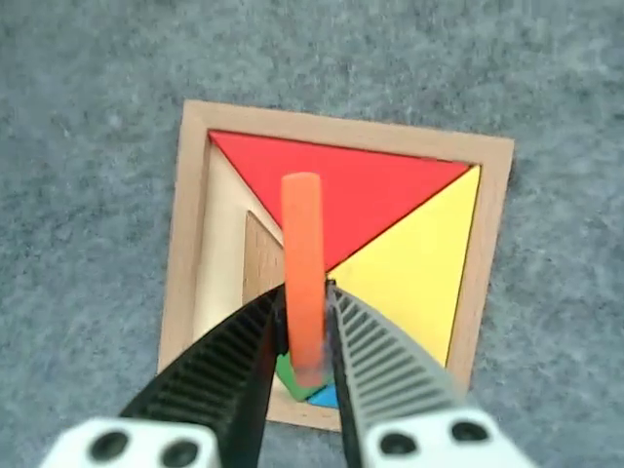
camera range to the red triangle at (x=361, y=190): 16.0 cm.
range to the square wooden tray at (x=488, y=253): 16.0 cm.
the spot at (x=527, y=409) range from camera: 17.3 cm.
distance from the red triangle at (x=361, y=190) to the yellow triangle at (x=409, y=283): 3.8 cm.
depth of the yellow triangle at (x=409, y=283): 16.2 cm.
